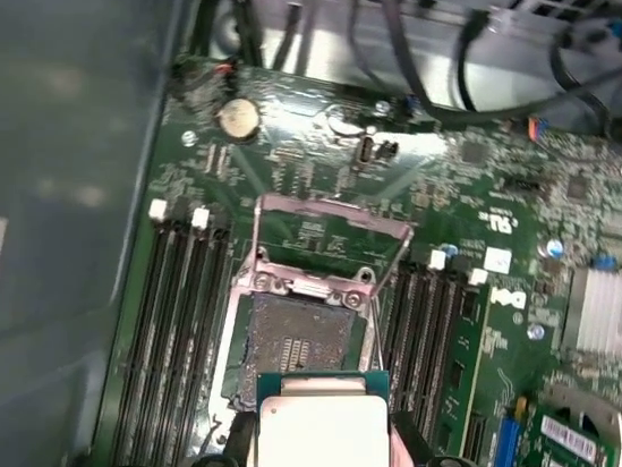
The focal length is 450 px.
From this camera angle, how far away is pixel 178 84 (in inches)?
9.09

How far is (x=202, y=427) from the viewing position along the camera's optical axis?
22.2 centimetres

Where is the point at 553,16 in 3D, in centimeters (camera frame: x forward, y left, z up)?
(25.1, -13.3, 11.9)

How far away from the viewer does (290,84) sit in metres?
0.237

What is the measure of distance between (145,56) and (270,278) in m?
0.118

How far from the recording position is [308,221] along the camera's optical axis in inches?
9.15

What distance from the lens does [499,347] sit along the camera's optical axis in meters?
0.234

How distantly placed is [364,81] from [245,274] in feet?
0.414

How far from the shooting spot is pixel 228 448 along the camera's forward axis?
0.122 metres

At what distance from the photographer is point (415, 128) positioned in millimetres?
239

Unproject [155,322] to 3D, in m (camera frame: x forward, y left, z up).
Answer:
(0.223, 0.078, -0.045)

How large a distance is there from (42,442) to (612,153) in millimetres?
306

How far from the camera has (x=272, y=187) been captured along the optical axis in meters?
0.233

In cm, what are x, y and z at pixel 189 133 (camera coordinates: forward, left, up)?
(23.0, 6.2, 5.1)

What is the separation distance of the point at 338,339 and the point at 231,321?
0.055 meters

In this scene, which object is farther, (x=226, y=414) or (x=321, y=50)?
(x=321, y=50)

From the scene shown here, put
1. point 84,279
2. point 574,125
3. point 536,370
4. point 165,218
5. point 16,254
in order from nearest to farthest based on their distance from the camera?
point 16,254
point 84,279
point 165,218
point 536,370
point 574,125

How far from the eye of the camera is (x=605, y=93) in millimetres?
241

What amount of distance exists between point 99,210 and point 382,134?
0.143 m

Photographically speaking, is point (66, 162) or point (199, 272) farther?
point (199, 272)

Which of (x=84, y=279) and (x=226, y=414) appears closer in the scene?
(x=84, y=279)

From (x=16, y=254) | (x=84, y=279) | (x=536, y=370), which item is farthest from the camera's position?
(x=536, y=370)

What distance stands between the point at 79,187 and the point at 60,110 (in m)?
0.032
